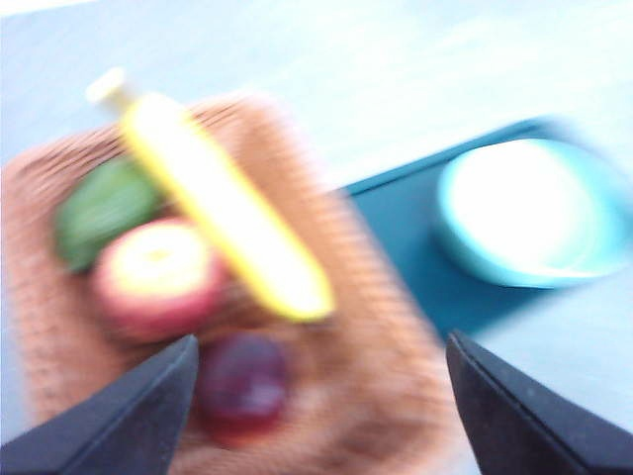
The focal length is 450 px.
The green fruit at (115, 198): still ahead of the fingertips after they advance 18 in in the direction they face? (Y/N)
N.
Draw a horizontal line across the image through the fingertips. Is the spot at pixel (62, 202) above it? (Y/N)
Y.
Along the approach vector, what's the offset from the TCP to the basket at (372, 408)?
Roughly 12.0 cm.
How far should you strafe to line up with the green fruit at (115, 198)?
13.9 cm to the left.
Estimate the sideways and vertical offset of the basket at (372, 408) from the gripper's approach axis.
2.9 cm to the right, 12.6 cm down.
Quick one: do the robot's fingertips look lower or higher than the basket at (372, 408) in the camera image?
Higher.
